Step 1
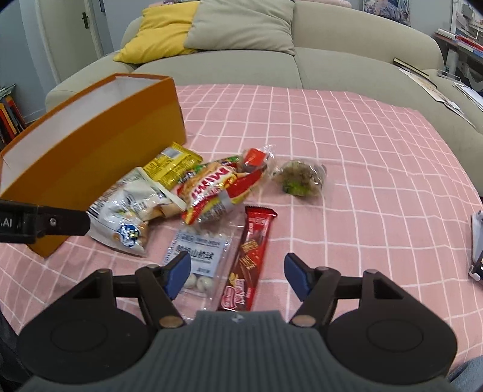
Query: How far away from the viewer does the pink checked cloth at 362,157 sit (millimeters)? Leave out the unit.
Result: 302
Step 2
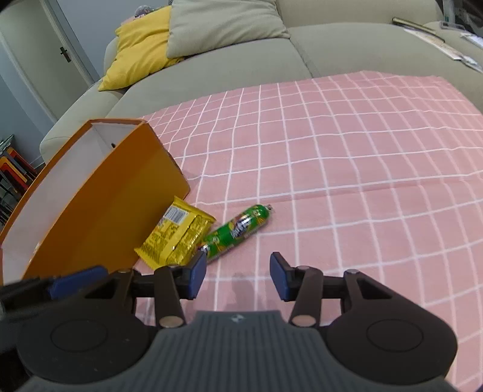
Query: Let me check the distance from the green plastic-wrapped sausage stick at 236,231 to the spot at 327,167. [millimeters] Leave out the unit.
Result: 128
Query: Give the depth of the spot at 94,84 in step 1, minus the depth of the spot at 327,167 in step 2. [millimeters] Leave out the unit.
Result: 86
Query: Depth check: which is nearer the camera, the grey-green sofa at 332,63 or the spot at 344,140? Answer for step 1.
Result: spot at 344,140
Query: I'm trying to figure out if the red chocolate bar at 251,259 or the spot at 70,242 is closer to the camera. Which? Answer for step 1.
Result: red chocolate bar at 251,259
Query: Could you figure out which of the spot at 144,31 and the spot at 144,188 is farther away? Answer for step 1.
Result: spot at 144,31
